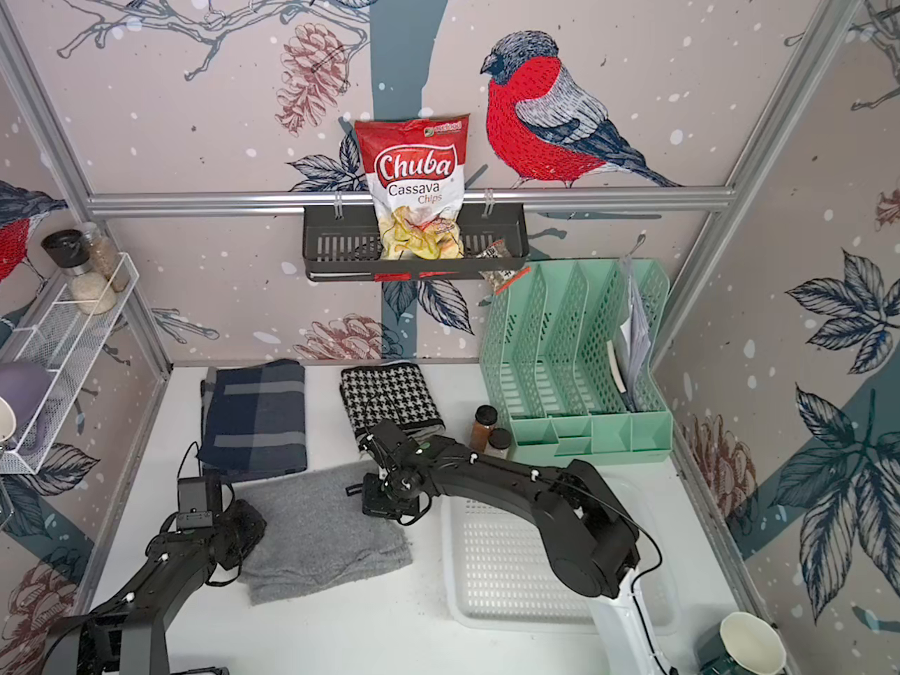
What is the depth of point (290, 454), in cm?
104.2
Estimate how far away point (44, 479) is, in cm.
86.7
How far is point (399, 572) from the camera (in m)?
0.900
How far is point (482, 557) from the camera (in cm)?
91.7
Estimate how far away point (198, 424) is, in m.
1.120
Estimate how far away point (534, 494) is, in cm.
57.3
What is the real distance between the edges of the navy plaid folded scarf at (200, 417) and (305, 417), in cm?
23.2
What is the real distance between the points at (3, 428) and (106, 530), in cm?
45.3
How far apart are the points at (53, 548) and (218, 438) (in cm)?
34.6
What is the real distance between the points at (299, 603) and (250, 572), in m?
0.102
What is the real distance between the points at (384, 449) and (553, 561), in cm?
30.6
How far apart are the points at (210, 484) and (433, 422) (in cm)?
49.5
